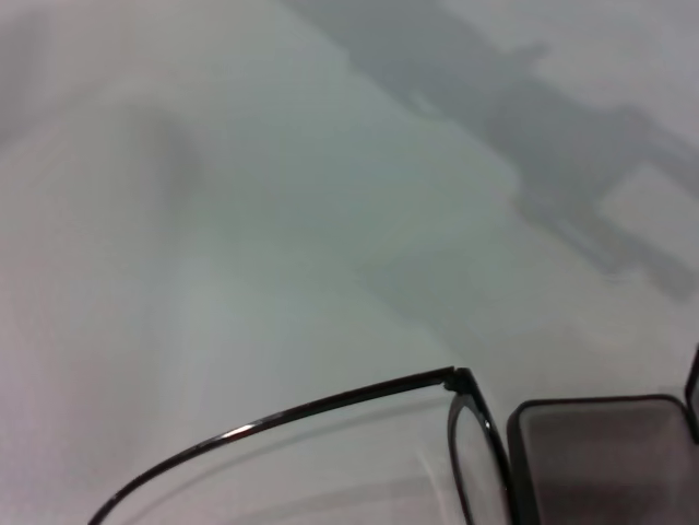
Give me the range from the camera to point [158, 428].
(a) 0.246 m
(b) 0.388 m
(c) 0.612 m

(a)

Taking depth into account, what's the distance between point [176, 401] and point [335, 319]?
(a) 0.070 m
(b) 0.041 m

(a)

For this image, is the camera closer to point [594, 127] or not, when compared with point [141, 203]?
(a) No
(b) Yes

(a)

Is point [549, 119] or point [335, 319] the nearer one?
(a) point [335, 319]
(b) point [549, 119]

(a)

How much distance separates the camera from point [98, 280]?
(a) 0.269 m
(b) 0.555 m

(a)

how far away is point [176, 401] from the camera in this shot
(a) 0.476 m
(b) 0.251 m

(b)

